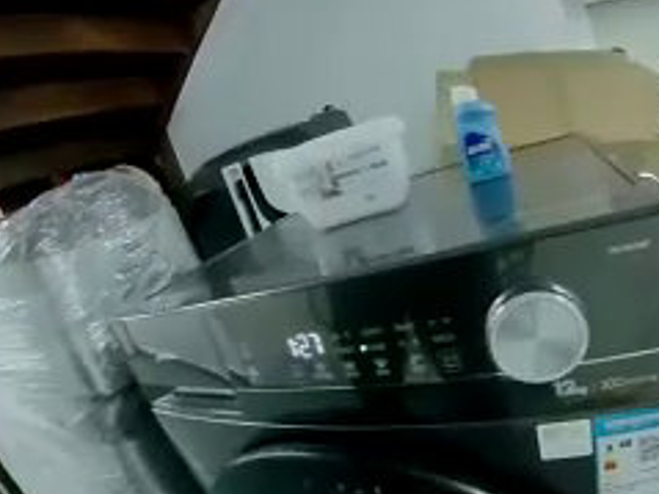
- Find the true width of the dial. (Unit: cm)
- 6.4cm.
- Tell me the distance from the camera to the dark washing machine. (Unit: cm)
- 28.4cm.
